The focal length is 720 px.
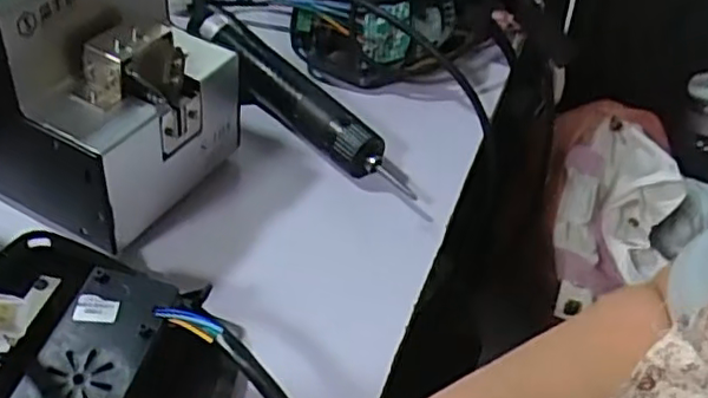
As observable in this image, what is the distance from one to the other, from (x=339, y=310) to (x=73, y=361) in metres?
0.147

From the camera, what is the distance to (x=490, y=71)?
2.033 ft

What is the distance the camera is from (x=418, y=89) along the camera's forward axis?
58.7 cm

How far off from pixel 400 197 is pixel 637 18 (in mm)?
564

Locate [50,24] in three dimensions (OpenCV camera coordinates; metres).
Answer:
(-0.161, -0.092, 0.375)

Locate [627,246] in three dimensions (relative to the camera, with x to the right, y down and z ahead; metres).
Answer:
(0.269, 0.047, 0.715)

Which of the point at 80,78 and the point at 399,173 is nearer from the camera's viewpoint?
the point at 80,78

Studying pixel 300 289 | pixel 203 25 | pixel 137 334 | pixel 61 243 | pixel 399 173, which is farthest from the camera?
pixel 203 25

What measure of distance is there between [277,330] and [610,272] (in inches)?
19.32

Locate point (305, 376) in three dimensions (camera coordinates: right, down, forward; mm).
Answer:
(-25, 92, 369)

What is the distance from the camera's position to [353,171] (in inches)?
19.14

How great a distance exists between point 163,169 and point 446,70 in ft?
0.843

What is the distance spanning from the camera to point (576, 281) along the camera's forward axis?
28.65 inches

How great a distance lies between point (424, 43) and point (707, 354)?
15.38 inches

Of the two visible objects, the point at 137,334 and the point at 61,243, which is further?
the point at 61,243

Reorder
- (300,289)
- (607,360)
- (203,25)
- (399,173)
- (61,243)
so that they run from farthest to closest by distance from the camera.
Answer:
(203,25) > (399,173) > (300,289) > (61,243) > (607,360)

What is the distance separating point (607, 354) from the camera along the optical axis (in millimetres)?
298

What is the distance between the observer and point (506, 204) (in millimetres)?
770

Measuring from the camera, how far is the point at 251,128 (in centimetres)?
52.7

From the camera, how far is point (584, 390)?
0.897ft

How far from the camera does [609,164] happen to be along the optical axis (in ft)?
2.540

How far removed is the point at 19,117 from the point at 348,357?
21.7 cm

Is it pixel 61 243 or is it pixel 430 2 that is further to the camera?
pixel 430 2
